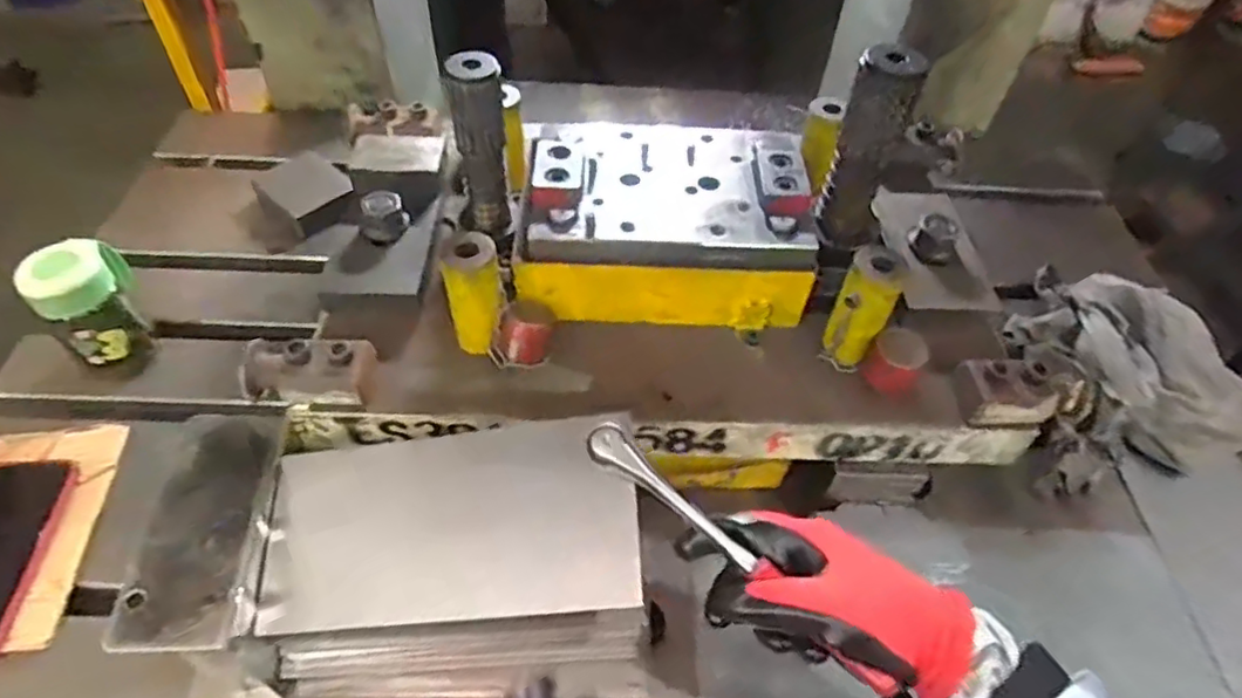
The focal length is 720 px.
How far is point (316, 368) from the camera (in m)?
0.504
